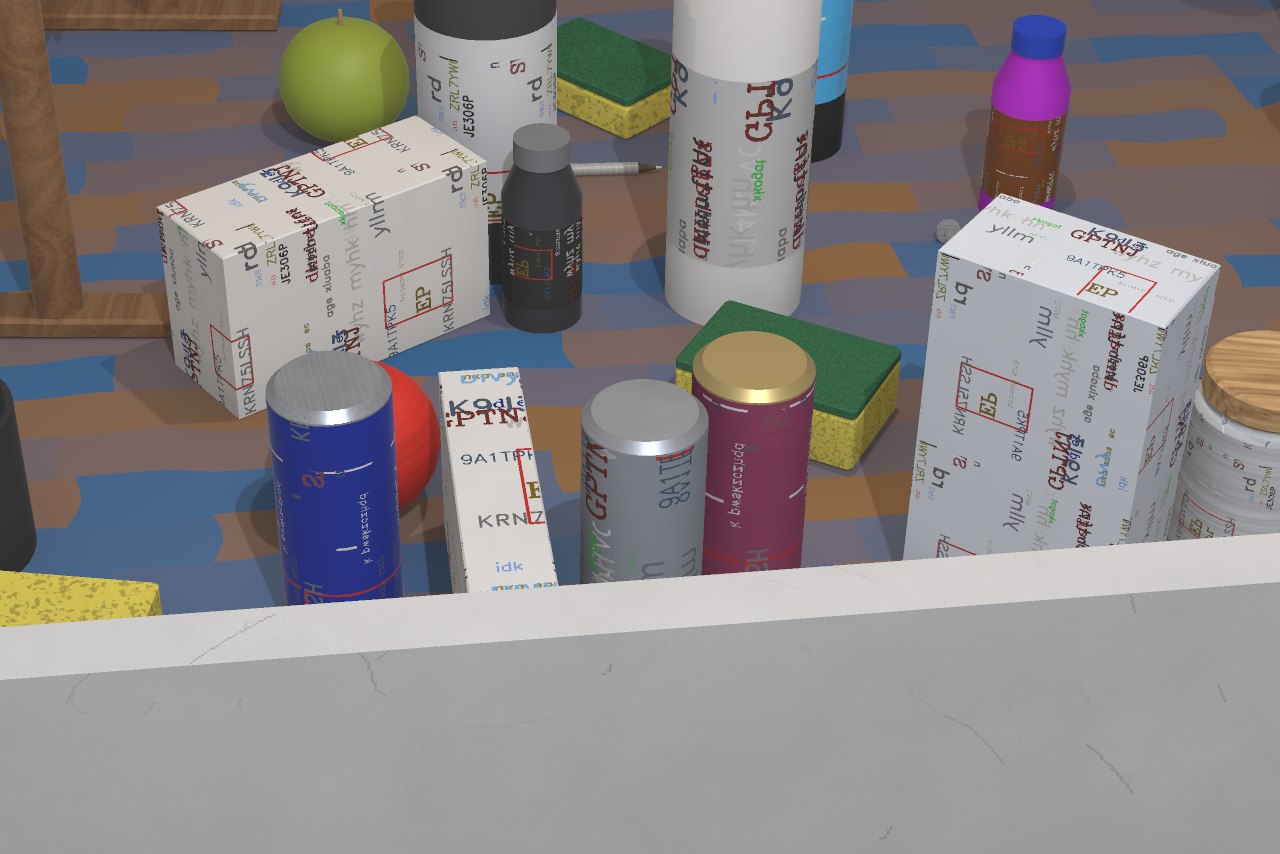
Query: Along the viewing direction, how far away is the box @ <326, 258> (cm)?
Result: Roughly 114.4cm
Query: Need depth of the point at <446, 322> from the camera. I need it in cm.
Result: Roughly 122.1cm
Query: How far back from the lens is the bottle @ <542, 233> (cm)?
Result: Roughly 119.1cm
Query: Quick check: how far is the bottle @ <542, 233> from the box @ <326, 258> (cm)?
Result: Roughly 11.8cm
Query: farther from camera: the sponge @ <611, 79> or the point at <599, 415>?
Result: The sponge @ <611, 79>
